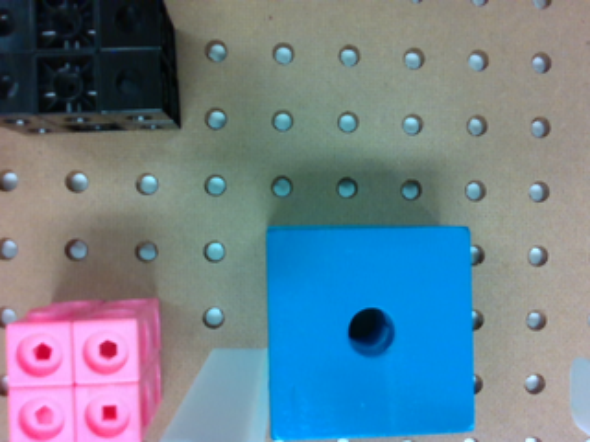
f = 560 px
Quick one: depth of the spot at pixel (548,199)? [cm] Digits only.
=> 22.4
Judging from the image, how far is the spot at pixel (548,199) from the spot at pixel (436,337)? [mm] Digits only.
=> 79
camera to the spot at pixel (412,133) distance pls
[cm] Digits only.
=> 22.3
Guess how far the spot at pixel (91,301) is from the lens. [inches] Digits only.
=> 8.2
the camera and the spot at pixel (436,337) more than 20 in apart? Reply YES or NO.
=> NO
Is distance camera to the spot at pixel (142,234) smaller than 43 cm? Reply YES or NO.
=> YES
